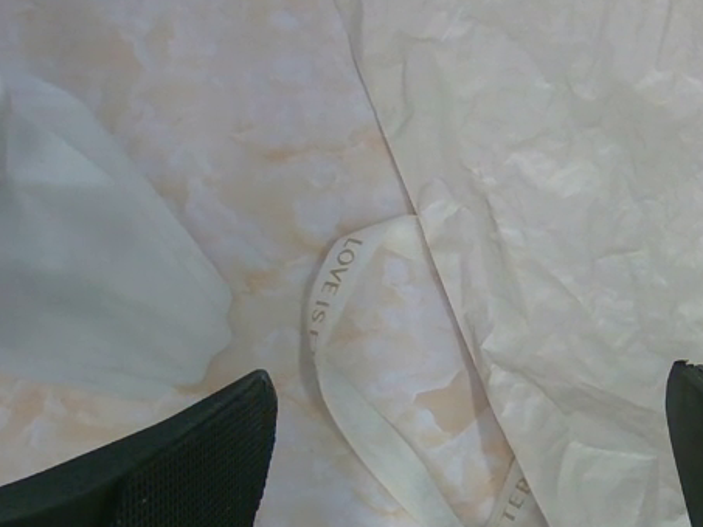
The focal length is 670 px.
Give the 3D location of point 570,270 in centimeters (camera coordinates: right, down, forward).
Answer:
(12.7, 0.4, 37.4)

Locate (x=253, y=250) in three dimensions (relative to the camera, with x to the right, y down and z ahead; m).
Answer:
(-0.050, -0.007, 0.379)

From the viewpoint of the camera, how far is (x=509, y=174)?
0.39m

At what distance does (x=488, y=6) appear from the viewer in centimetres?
41.7

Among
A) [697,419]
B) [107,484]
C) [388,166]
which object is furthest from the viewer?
[388,166]

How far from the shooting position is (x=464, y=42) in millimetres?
410

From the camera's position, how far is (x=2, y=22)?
0.41m

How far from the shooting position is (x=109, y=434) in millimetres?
355

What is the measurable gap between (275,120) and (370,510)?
0.726ft

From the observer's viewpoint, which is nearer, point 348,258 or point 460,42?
point 348,258

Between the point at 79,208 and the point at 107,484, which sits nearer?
the point at 107,484

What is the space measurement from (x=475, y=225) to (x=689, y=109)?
16.4cm

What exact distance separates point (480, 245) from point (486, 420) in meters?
0.10

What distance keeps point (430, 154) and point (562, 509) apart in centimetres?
20.9

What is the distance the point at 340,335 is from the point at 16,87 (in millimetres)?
225

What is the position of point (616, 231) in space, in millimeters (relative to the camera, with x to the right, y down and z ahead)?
(158, -19, 380)

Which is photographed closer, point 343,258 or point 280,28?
point 343,258

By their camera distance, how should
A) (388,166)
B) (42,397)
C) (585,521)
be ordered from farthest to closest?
(388,166)
(42,397)
(585,521)

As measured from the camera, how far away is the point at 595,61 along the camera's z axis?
0.41 m

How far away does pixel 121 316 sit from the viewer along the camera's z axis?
0.23m

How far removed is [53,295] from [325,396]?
0.19 m

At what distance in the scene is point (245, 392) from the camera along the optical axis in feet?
0.44

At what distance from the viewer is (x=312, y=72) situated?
1.332 feet
